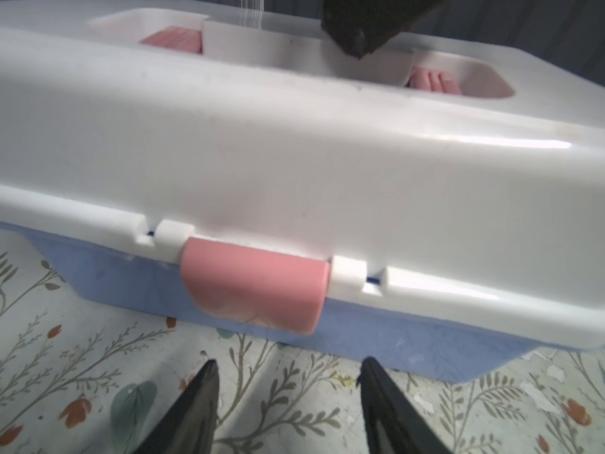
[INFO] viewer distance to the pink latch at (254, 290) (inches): 3.1
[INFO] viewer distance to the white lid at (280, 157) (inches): 2.7
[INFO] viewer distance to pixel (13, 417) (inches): 4.3
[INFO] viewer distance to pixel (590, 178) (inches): 2.6
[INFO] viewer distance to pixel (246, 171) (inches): 2.8
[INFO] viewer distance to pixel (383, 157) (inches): 2.5
